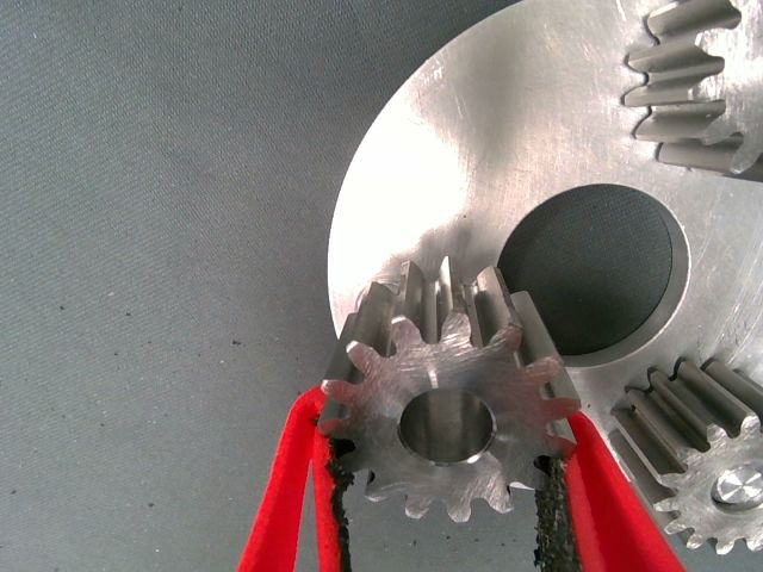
Claim one: the toothed steel gear at <703, 89> sits left of the small silvery planetary gear at <448, 422>. Claim two: the toothed steel gear at <703, 89> sits right of the small silvery planetary gear at <448, 422>. Which claim is true, the second claim or the first claim?
the second claim
Suppose something hits the toothed steel gear at <703, 89> on the side opposite the small silvery planetary gear at <448, 422>. Does the toothed steel gear at <703, 89> move left or right in the image?
left
